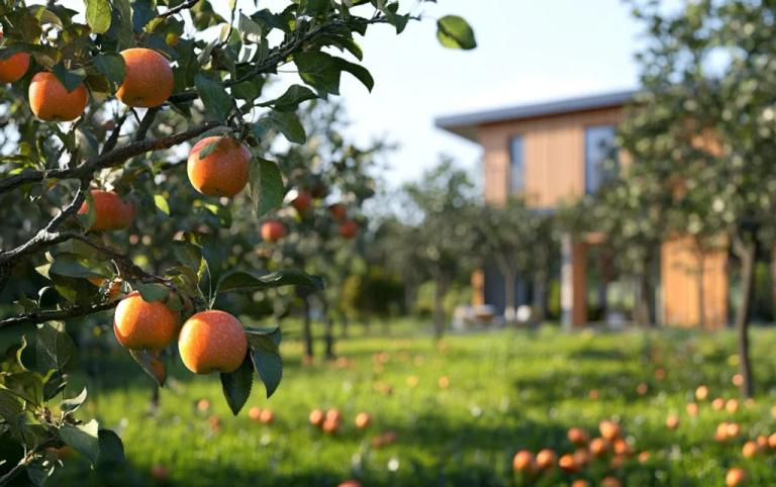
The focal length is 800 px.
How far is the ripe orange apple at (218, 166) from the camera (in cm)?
156.8
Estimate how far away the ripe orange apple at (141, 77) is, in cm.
160.2
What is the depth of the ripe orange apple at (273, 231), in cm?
383.6
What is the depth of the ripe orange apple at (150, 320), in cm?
150.9
